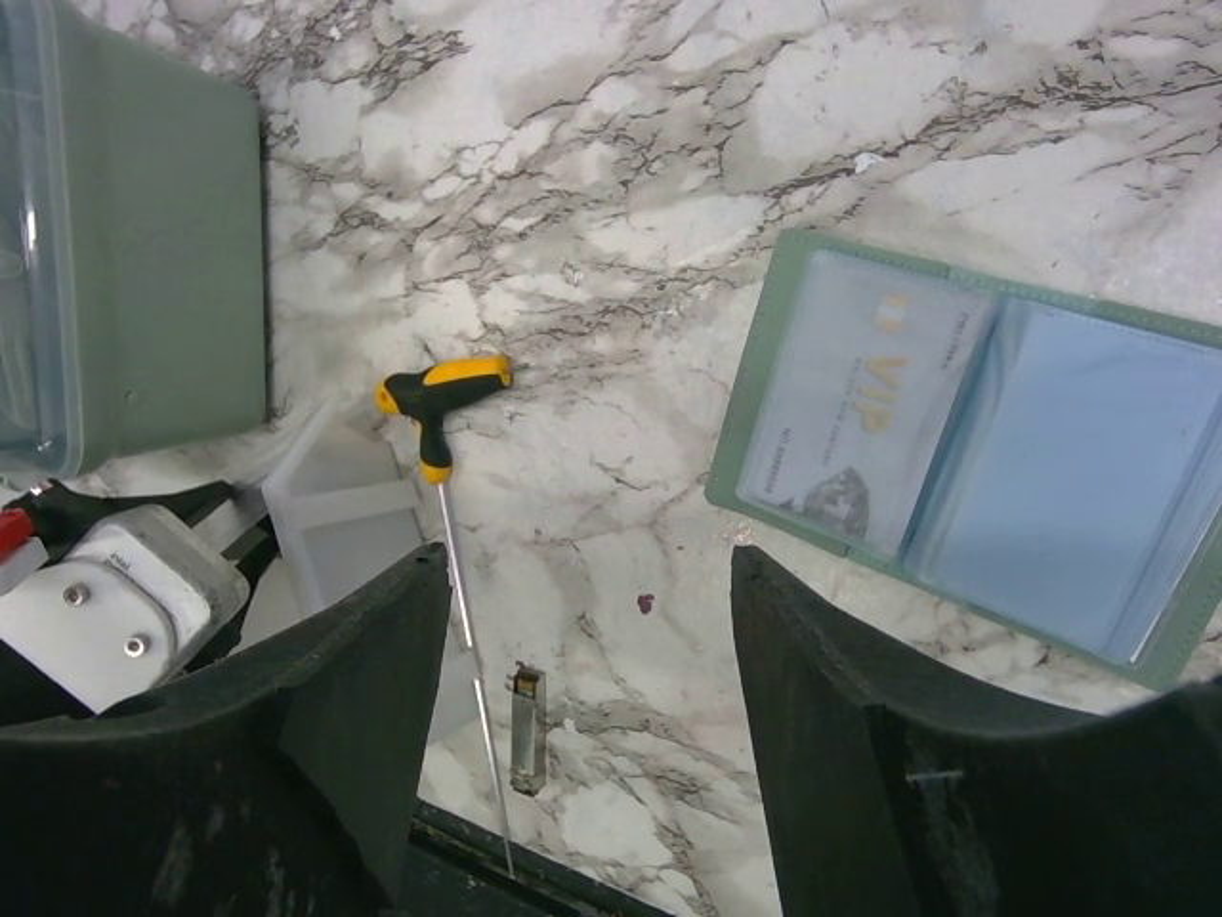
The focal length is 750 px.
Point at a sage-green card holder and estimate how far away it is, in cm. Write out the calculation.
Pixel: (984, 449)
Endpoints: (949, 597), (1030, 289)
Apparent size = √((1030 − 949)² + (597 − 289)²) = 318 px
True size ≈ 10.3 cm
Distance = focal length × true size ÷ apparent size = 750 × 10.3 ÷ 318 = 24.3 cm
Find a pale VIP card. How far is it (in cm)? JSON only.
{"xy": [863, 409], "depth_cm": 25.3}
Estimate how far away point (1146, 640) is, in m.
0.225
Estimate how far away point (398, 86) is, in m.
0.356
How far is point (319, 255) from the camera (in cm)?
39.8
